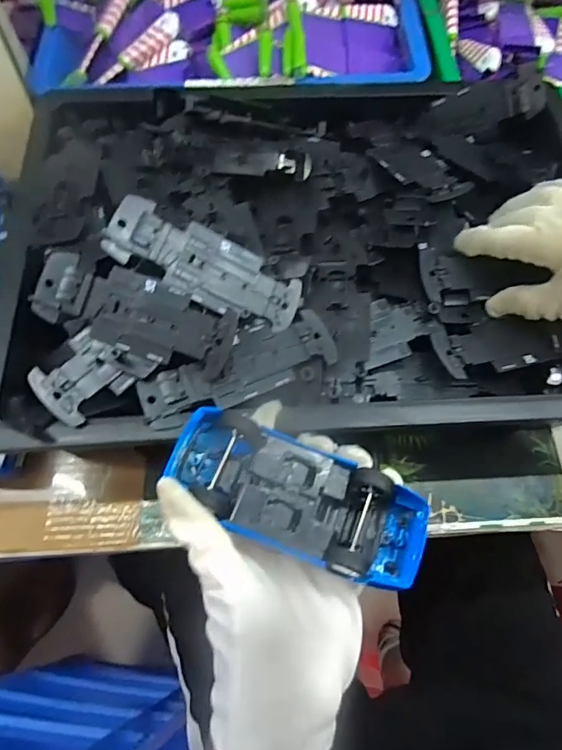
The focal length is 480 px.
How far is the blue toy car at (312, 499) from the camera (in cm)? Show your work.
Edge pixels: (173, 449), (424, 549)
True span ≈ 13.8 cm
Span in pixels = sqrt((424 - 173)^2 + (549 - 449)^2) = 270 px
Depth = focal length * true span / span in pixels = 480 * 13.8 / 270 = 24.5 cm
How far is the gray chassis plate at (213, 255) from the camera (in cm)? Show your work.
Edge pixels: (111, 218), (296, 314)
True span ≈ 13.6 cm
Span in pixels = sqrt((296 - 111)^2 + (314 - 218)^2) = 208 px
Depth = focal length * true span / span in pixels = 480 * 13.6 / 208 = 31.4 cm
